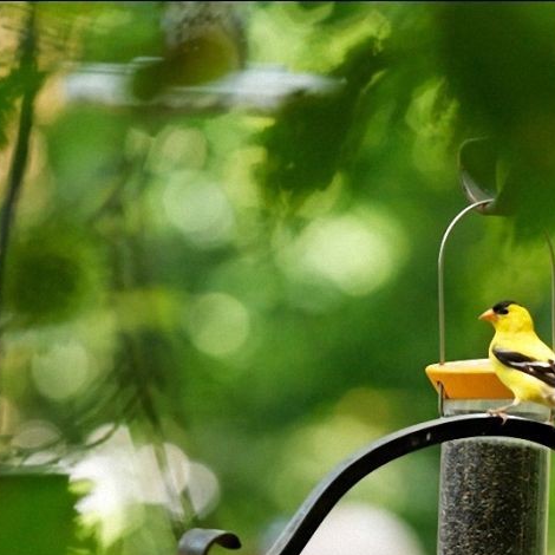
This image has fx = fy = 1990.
What's the range from the camera to the yellow bird @ column 534, row 365?
1) 2.97 m
2) 1.54 m
3) 5.73 m
2

